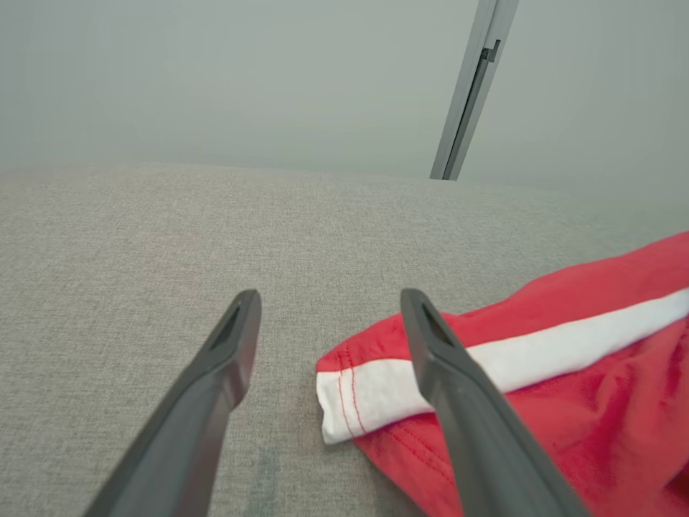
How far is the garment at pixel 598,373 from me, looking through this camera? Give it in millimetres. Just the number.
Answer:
161
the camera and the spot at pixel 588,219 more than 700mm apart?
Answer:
No
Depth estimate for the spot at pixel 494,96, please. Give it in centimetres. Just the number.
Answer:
57.6
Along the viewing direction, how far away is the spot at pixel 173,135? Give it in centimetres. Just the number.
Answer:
55.5
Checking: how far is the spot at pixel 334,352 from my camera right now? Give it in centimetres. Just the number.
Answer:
16.6
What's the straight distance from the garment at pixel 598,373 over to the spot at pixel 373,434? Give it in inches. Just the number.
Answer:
4.1
